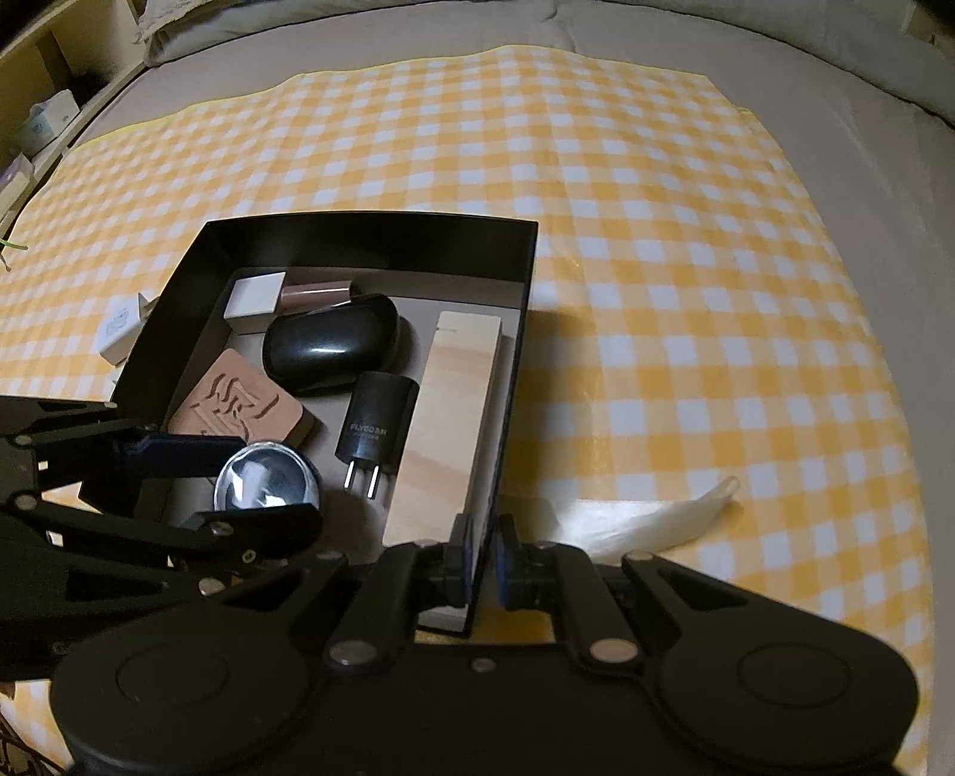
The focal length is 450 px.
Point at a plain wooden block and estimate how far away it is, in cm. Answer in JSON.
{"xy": [433, 486], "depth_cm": 19.0}
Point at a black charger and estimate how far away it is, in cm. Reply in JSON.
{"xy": [376, 424], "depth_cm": 19.9}
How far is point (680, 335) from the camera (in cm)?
23.4
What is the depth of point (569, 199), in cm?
27.7
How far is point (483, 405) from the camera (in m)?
0.20
